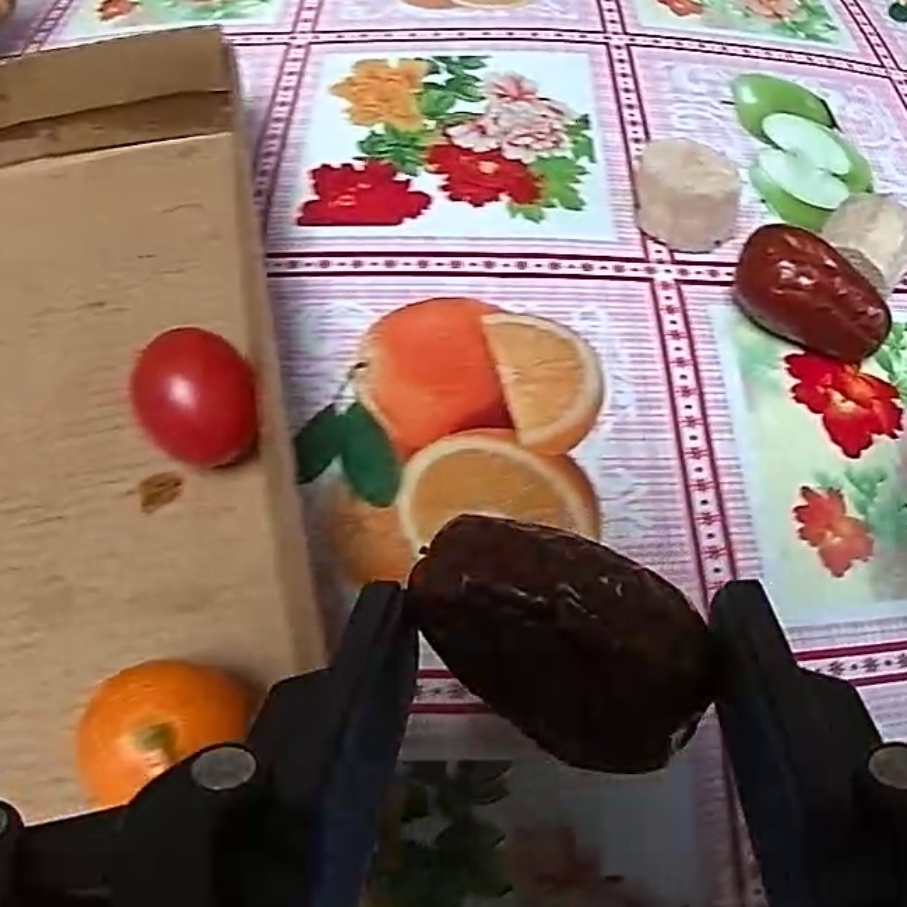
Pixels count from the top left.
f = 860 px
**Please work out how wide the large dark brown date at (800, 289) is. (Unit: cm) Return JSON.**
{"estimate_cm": 2.8}

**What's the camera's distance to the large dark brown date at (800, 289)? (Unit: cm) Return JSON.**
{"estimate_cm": 22.3}

